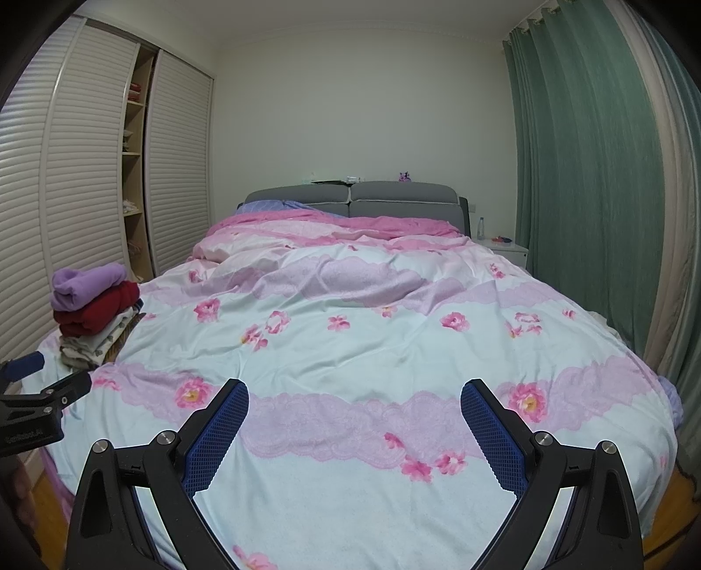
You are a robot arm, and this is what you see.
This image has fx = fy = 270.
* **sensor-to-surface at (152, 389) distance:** 384 mm
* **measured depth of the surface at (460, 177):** 2105 mm
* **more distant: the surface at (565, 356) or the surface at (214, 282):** the surface at (214, 282)
